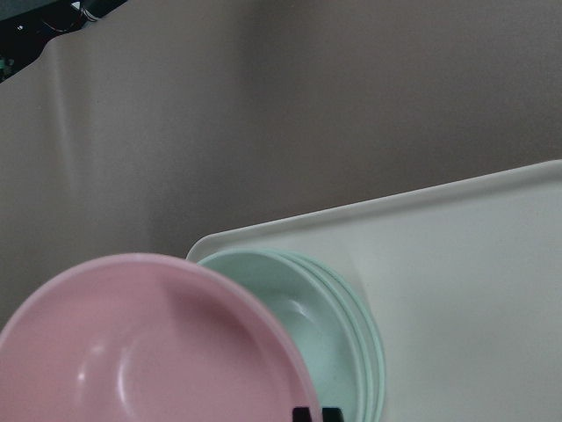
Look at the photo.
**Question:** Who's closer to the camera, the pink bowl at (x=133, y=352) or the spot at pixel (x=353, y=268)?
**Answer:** Pretty sure it's the pink bowl at (x=133, y=352).

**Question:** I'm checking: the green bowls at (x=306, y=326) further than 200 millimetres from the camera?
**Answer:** yep

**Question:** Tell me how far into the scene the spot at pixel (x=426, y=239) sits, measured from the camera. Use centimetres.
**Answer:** About 26.5 centimetres.

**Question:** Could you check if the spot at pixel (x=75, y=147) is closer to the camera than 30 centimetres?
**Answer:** nope

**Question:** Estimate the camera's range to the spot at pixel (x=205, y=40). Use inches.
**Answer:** About 15.0 inches.

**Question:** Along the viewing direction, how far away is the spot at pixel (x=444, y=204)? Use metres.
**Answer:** It's about 0.262 metres away.

